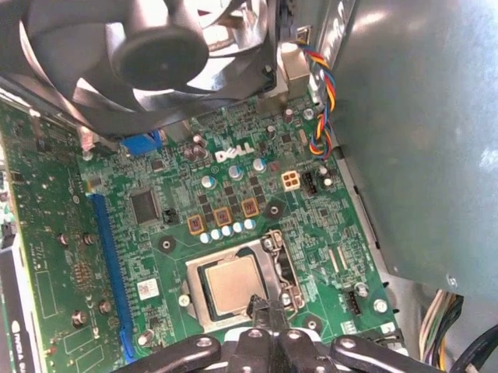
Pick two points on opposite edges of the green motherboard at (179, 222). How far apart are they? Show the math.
Real size ≈ 18.4 cm
Edge pixels: (22, 242), (351, 201)
Size in pixels = √((351 - 22)² + (242 - 201)²) = 332 px
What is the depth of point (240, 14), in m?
0.143
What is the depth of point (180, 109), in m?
0.166
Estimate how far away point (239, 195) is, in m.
0.210
